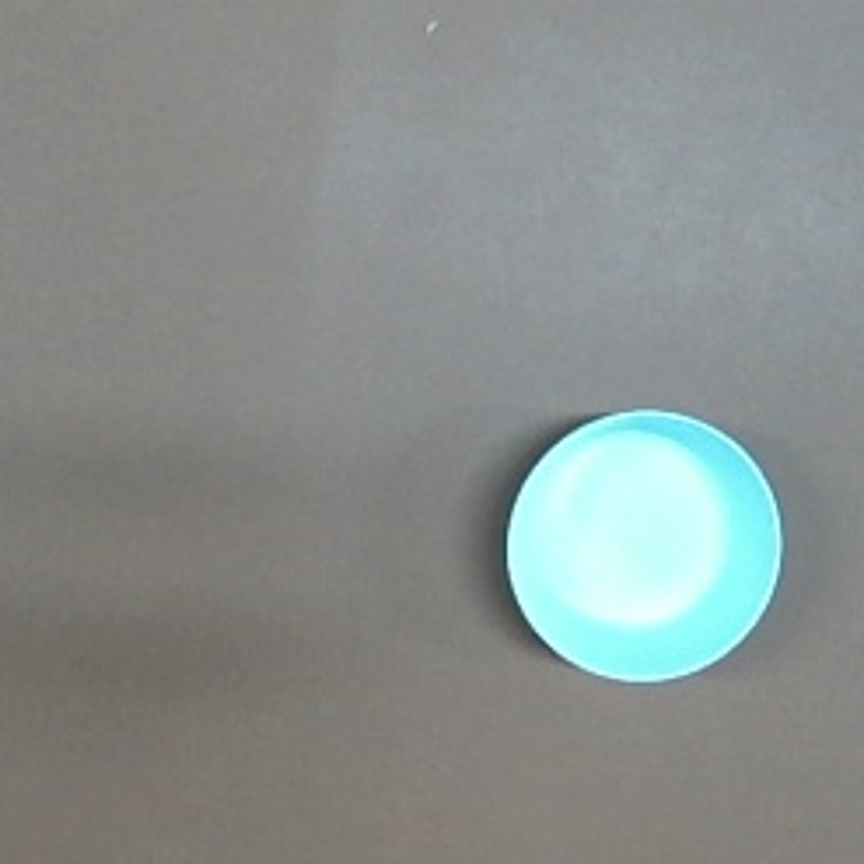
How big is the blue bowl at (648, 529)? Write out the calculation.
Actual span ≈ 12.1 cm
Edges: (508, 545), (781, 545)
Span in pixels = 781 - 508 = 273 px
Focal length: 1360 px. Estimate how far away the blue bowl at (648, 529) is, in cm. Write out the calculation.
Distance from the camera = focal length * actual span / span in pixels = 1360 * 12.1 / 273 = 60.3 cm
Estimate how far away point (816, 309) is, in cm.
61.8
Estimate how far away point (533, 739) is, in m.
0.643
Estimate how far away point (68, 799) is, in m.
0.648
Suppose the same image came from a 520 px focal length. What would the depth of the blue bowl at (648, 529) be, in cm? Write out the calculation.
Distance from the camera = focal length * actual span / span in pixels = 520 * 12.1 / 273 = 23.0 cm
